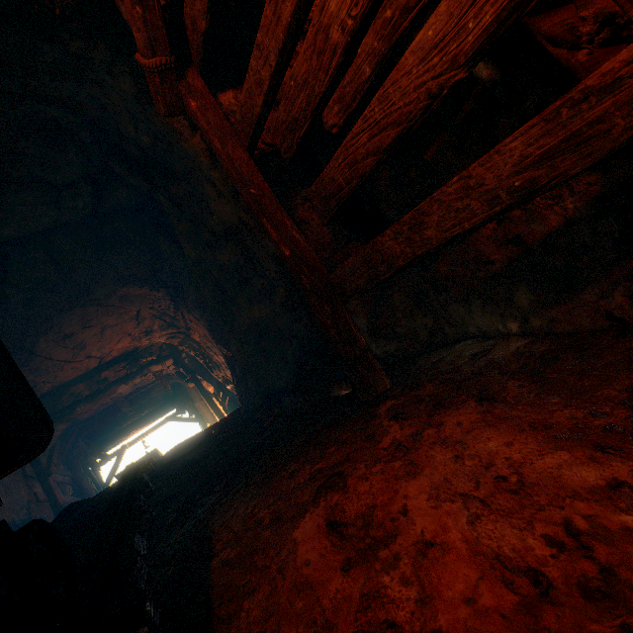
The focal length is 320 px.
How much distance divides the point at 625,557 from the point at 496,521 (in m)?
0.29

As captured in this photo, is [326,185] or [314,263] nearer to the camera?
[326,185]

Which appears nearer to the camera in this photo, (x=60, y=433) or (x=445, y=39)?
(x=445, y=39)

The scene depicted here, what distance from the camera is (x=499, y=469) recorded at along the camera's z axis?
114 cm

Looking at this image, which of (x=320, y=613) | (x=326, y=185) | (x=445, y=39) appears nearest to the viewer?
(x=320, y=613)

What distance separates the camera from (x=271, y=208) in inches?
92.3

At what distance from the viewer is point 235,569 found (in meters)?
1.43

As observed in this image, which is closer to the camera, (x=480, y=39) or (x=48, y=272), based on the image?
(x=480, y=39)

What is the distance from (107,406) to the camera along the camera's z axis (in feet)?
35.6

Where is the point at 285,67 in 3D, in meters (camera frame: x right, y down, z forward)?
(-0.18, -1.42, 1.80)

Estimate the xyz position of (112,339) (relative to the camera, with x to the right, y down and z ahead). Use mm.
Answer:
(-5500, 626, 8523)

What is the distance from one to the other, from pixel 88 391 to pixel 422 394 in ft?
36.0

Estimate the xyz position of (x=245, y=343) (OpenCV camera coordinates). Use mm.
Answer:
(-1199, 461, 5367)

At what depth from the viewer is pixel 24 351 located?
6969 mm

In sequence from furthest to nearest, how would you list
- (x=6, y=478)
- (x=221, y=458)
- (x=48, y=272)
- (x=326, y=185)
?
(x=6, y=478)
(x=48, y=272)
(x=221, y=458)
(x=326, y=185)

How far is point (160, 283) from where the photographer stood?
753 centimetres

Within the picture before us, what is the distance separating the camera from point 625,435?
1.04 m

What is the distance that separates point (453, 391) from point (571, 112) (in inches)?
50.6

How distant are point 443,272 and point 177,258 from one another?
6236 millimetres

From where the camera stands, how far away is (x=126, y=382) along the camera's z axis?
9.26 m

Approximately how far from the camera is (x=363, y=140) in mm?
1620

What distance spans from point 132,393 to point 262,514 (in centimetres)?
1163

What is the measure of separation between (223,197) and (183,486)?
336cm
